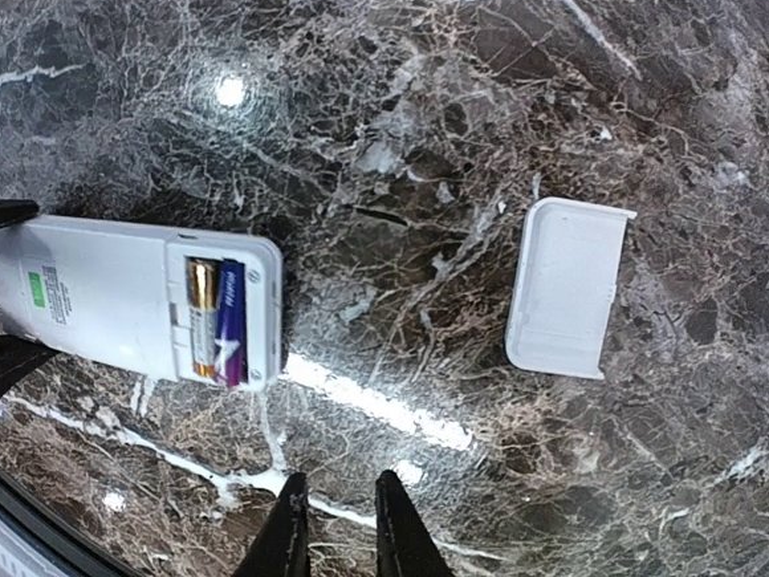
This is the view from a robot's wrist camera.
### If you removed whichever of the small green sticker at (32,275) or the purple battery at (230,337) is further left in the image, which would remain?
The purple battery

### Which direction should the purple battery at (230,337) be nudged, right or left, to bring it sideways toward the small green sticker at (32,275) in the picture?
Left

